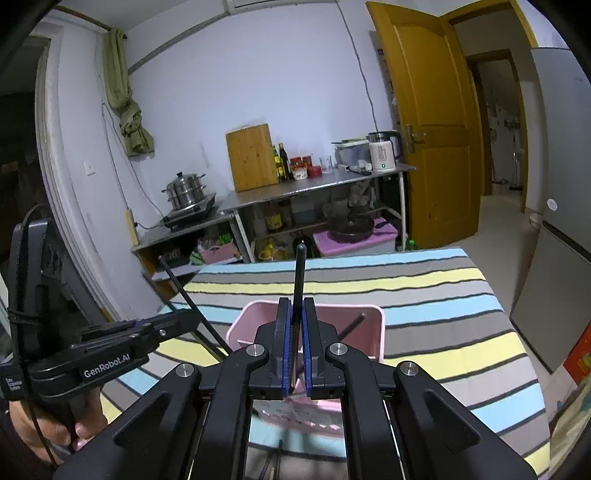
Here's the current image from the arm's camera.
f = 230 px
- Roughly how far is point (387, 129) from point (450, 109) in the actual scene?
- Approx. 55 centimeters.
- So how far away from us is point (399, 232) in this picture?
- Approx. 143 centimeters.
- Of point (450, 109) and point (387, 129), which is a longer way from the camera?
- Point (387, 129).
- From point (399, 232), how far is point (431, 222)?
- Approx. 34 centimeters.
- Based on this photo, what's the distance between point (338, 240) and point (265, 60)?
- Approx. 140 centimeters.
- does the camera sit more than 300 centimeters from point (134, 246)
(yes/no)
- No.
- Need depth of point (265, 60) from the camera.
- Approx. 120 centimeters.
